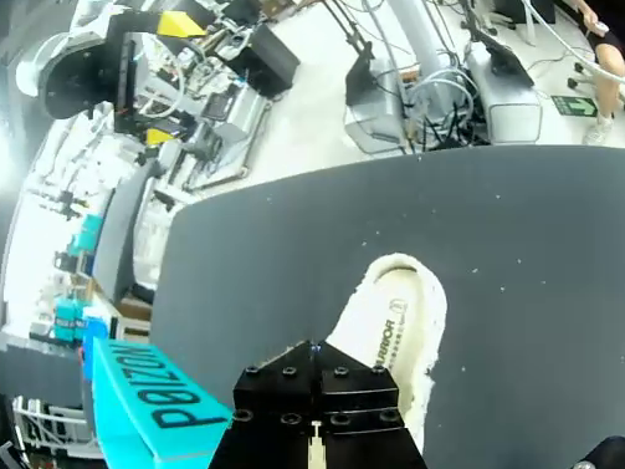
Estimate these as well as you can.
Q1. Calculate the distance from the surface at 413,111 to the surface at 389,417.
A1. Roughly 100.8 cm.

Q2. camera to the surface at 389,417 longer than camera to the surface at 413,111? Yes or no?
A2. No.

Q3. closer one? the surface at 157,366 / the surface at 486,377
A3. The surface at 486,377 is closer.

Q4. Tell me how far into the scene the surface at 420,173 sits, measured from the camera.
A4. I'd estimate 26.7 cm.

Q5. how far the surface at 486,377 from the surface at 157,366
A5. ~50.2 cm

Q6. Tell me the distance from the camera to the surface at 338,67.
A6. I'd say 170.2 cm.

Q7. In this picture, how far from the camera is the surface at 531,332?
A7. Looks like 15.5 cm.

